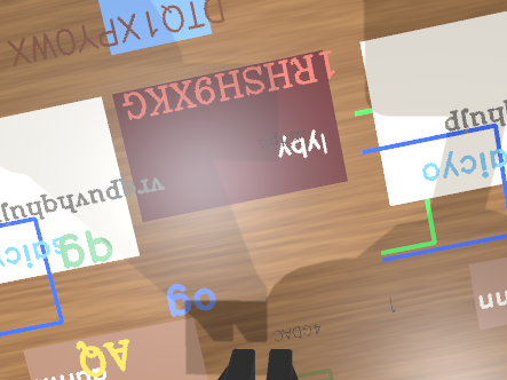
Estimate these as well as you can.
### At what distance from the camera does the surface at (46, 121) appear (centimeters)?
19

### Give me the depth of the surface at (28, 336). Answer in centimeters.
20

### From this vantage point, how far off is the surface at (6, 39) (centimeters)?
19

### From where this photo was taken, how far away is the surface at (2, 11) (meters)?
0.19

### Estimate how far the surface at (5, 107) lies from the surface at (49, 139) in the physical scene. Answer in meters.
0.02

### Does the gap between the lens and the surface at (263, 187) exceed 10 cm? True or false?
true

